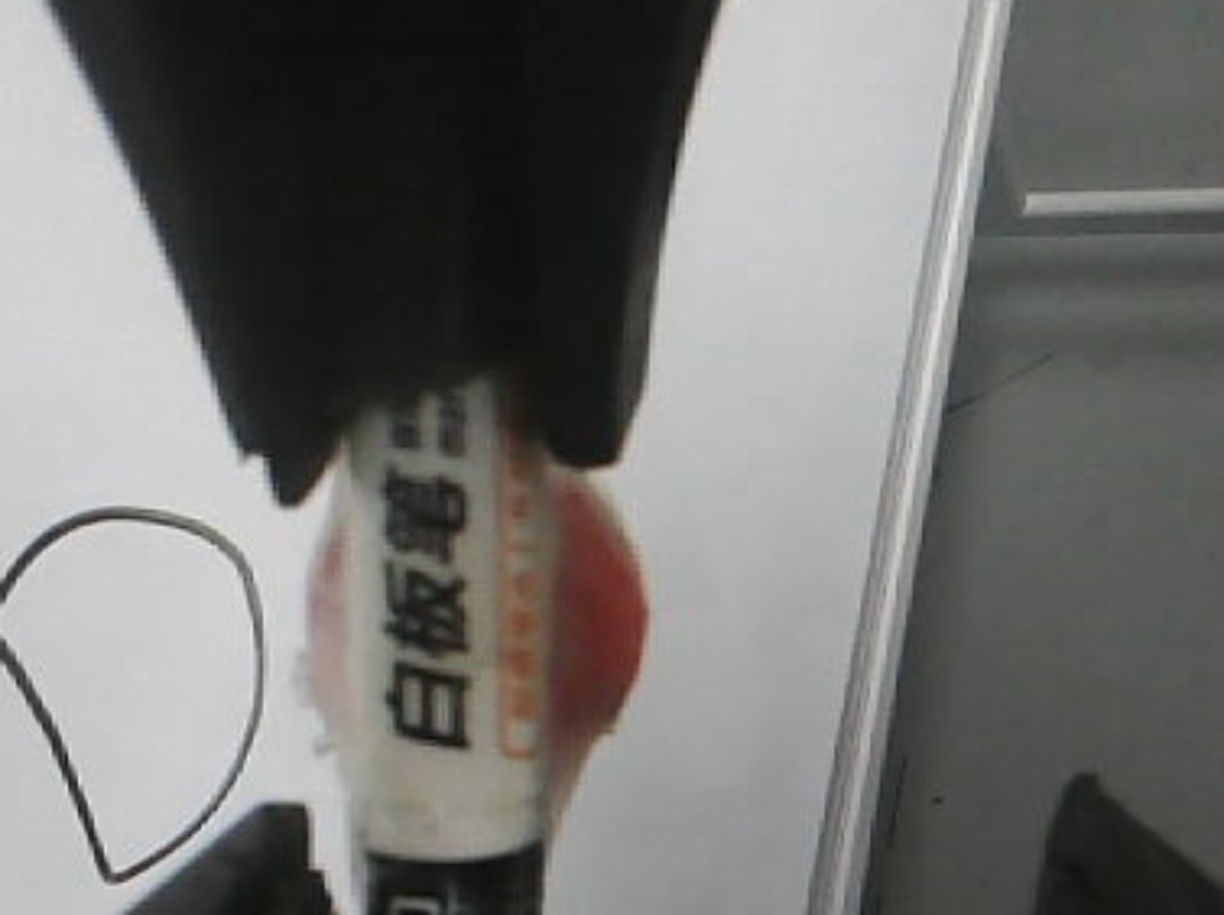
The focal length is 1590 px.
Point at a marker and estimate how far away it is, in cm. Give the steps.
Location: (446, 501)
Edge pixels: (363, 890), (539, 888)
Apparent span = sqrt((539 - 363)^2 + (890 - 888)^2) = 176 px
Actual span ≈ 1.3 cm
Depth = focal length * actual span / apparent span = 1590 * 1.3 / 176 = 11.7 cm
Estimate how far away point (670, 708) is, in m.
0.424
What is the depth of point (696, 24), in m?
0.098
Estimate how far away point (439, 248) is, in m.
0.106
